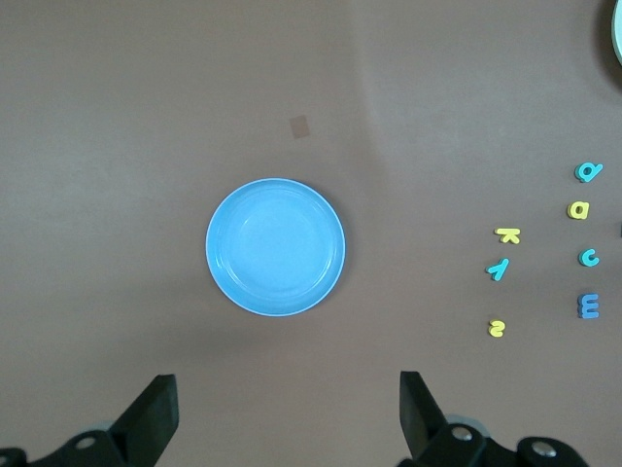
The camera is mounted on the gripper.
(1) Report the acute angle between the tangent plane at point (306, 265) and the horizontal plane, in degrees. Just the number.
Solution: 3
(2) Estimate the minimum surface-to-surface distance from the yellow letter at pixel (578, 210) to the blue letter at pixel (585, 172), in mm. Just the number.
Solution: 28
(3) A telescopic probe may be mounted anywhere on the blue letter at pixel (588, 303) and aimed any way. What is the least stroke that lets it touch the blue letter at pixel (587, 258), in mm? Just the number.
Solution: 41
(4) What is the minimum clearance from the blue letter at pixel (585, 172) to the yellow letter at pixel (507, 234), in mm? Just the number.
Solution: 108
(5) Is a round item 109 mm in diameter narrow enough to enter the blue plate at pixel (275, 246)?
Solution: yep
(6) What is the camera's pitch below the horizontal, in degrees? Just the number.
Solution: 84
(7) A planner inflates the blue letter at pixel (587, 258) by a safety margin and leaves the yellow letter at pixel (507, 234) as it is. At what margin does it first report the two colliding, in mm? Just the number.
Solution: 90
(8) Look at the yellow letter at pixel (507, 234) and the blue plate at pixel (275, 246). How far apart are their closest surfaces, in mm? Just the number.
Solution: 220
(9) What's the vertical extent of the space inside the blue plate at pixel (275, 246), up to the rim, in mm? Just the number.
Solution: 18
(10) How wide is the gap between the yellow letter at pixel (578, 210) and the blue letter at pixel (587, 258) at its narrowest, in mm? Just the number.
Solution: 45
